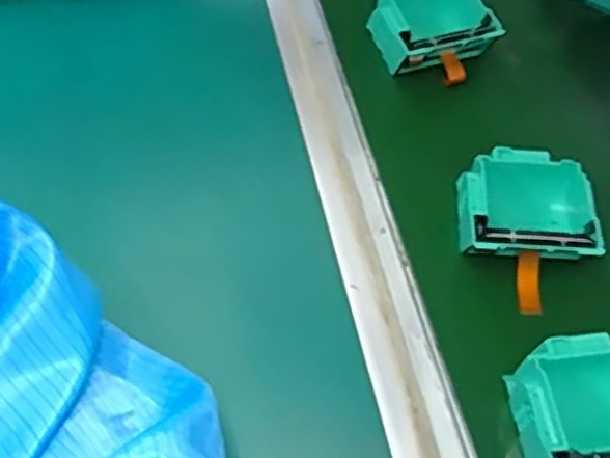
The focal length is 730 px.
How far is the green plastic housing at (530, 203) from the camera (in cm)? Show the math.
Edge pixels: (457, 203), (595, 203)
Real size ≈ 8.3 cm
Size in the image = 595 - 457 = 138 px
Distance = focal length * real size / size in the image = 730 * 8.3 / 138 = 43.9 cm
